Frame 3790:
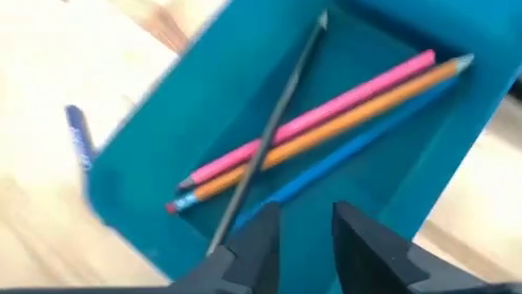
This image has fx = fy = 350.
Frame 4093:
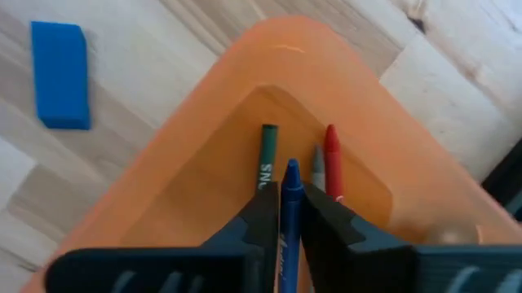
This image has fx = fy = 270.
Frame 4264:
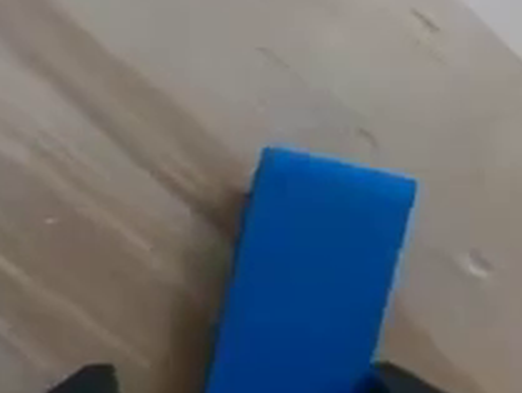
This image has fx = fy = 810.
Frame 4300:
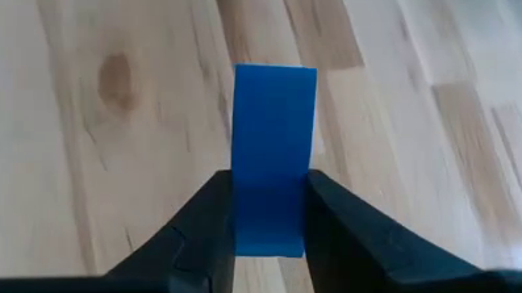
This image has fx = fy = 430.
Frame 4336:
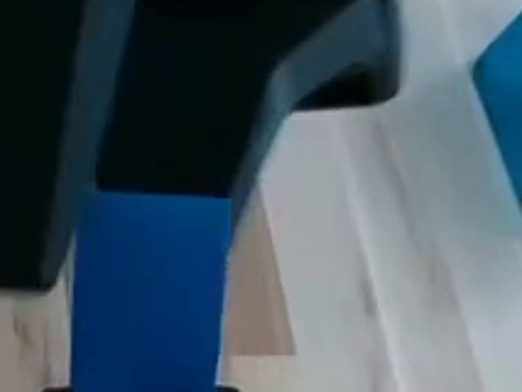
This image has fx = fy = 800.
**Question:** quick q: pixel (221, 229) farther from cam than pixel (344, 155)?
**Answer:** no

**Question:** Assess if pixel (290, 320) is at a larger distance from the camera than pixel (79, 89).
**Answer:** yes

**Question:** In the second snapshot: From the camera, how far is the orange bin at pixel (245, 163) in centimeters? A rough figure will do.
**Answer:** 14

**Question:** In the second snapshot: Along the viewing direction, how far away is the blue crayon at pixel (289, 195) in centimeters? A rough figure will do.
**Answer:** 9

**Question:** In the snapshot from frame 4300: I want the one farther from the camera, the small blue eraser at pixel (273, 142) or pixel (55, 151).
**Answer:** pixel (55, 151)

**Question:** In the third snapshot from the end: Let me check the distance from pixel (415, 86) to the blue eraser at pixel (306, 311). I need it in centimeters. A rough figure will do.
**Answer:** 3

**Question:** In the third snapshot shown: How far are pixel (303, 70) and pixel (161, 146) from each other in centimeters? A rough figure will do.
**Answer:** 2

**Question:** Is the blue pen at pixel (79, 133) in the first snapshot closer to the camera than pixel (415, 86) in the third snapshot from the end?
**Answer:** no

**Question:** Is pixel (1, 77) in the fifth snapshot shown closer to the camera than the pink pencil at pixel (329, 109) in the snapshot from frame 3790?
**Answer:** yes

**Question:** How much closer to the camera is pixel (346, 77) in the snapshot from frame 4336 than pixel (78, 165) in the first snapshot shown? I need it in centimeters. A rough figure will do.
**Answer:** 9

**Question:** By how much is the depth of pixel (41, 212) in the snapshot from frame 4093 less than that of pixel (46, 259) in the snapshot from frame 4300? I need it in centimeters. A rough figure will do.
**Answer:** 5

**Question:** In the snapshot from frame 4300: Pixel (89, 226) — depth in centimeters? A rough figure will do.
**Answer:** 20

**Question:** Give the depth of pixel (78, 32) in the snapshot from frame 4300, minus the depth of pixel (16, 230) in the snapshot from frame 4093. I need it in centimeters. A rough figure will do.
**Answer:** 8

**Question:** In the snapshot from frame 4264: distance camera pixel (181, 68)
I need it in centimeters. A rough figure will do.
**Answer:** 10

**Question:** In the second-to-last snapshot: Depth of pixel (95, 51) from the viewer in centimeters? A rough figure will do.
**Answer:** 22

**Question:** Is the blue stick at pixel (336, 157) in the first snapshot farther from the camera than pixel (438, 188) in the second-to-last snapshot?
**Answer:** no

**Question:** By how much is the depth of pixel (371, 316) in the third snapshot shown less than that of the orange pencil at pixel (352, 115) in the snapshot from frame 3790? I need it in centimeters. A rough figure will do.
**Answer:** 8

